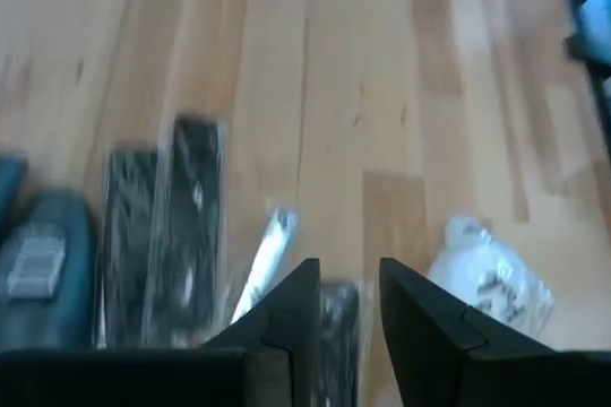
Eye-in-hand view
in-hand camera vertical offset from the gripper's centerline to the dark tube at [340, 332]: Down 3.2 inches.
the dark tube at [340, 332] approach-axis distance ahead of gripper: 2.9 inches.
